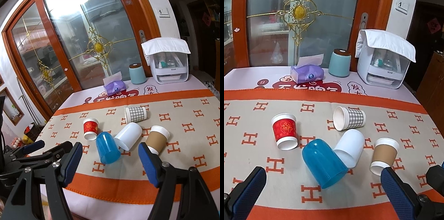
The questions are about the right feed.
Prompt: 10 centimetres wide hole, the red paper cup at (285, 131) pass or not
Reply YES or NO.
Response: YES

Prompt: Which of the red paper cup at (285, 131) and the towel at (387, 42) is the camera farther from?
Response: Depth comparison of the red paper cup at (285, 131) and the towel at (387, 42): the farther is the towel.

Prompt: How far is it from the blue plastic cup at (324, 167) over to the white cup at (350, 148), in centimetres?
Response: Between the blue plastic cup at (324, 167) and the white cup at (350, 148), the distance is 8.6 centimetres.

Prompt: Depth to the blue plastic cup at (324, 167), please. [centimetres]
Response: The blue plastic cup at (324, 167) has a depth from the camera of 27.9 centimetres.

